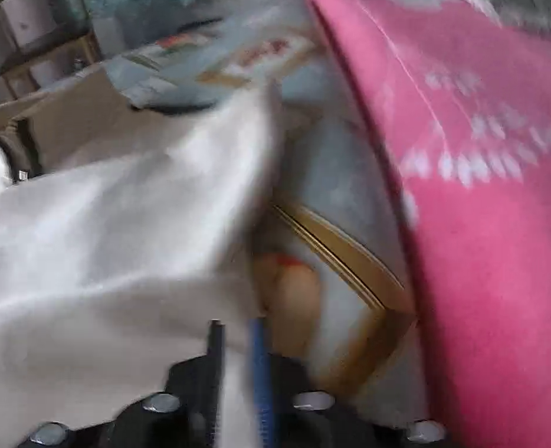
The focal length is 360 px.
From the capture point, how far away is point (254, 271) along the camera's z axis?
0.18m

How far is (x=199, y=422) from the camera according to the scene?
72mm

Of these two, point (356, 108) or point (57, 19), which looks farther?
point (57, 19)

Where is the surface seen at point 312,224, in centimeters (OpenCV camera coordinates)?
(2.1, 0.0, 20.2)

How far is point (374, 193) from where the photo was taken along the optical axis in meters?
0.22

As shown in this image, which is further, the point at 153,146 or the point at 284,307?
the point at 153,146

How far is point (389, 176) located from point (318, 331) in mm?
132

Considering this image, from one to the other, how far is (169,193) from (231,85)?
16.9 cm

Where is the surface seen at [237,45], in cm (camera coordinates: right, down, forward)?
(-4.4, -23.0, 42.8)

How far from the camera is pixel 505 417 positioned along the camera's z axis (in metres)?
0.12

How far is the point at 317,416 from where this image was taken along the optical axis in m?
0.07

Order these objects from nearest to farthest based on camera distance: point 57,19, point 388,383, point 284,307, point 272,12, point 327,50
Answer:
1. point 388,383
2. point 284,307
3. point 327,50
4. point 272,12
5. point 57,19

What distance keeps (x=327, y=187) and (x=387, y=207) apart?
4.0 cm

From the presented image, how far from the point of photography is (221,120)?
0.872 feet

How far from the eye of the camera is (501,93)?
269mm

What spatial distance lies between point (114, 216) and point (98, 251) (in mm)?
29

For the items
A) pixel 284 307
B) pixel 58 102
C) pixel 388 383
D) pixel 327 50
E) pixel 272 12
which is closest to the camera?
pixel 388 383

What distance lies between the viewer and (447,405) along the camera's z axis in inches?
5.53

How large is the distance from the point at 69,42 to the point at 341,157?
1300mm

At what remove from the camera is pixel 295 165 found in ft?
0.77

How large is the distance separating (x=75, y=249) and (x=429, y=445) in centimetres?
21.7

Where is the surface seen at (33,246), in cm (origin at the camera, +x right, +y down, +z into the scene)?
(-17.1, 1.4, 21.7)

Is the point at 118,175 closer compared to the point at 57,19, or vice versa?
the point at 118,175
